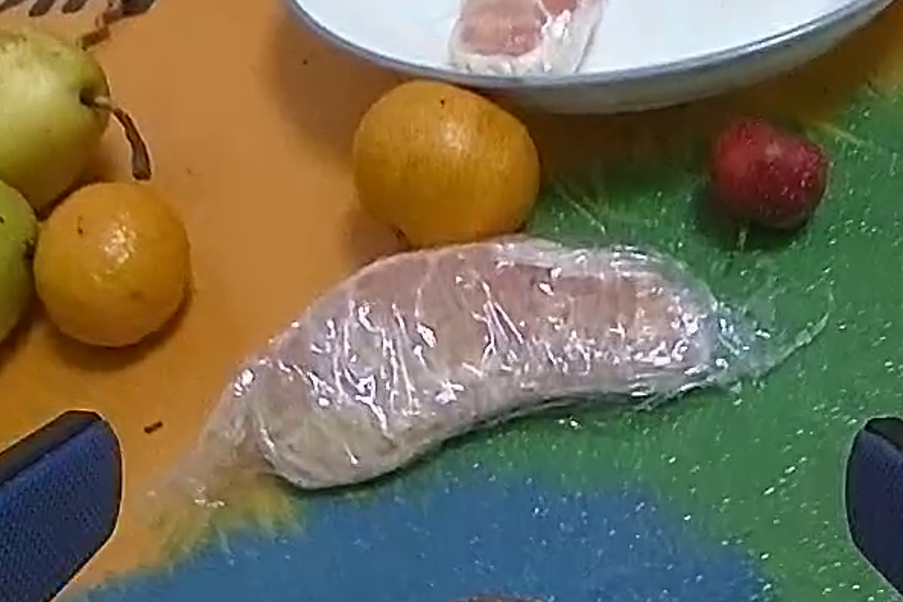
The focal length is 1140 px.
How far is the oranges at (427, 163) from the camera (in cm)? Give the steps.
True size: about 4.3 cm
Edges: (351, 173), (537, 150)
Apparent size = sqrt((537 - 351)^2 + (173 - 150)^2) = 187 px
Depth = focal length * true size / apparent size = 1140 * 4.3 / 187 = 26.2 cm
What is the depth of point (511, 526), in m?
0.215
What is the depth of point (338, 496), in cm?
22.8
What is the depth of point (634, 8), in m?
0.321
